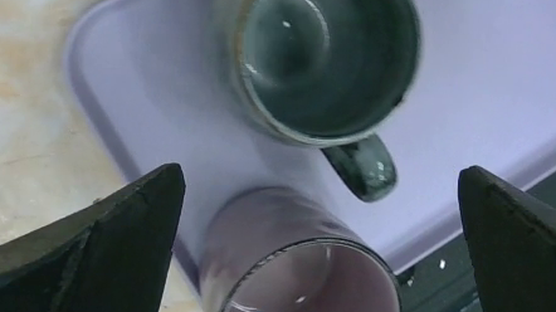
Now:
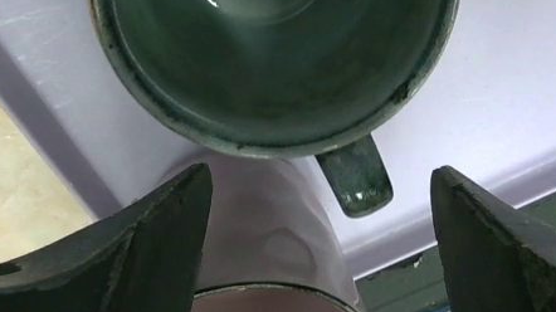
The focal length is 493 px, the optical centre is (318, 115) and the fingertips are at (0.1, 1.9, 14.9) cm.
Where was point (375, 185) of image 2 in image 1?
[387, 169]
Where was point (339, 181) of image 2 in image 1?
[361, 163]
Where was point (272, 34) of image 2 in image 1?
[295, 98]
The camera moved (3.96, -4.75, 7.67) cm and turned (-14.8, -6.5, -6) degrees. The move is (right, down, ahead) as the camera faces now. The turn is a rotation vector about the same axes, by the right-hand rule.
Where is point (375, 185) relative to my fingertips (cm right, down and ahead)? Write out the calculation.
Match in image 1: (387, 169)
Lens distortion: small
With the camera's turn undone = (387, 169) rotated by (14.8, 6.5, 6) degrees = (446, 51)
Disparity in y = 51 − 185 = -134 px
Pixels from centre = 51 − 115 = -64 px
Depth = (focal length × move down − pixels from centre × move ahead) ÷ disparity = (493 × (-4.75) − (-64) × 7.67) ÷ (-134) = (-2341.75 − (-490.88)) ÷ (-134) = -1850.87 ÷ (-134) = 13.8 cm
Right of the camera = (x − centre x) × depth ÷ focal length = (375 − 318) × 13.8 ÷ 493 = 1.6 cm
Down from the camera = (y − centre y) × depth ÷ focal length = (185 − 115) × 13.8 ÷ 493 = 2.0 cm
From the fingertips = (right, down, depth) − fingertips = (1.6, 2.0, 13.8) − (0.1, 1.9, 14.9) = (1.5, 0.1, -1.1) cm
Between the fingers? yes
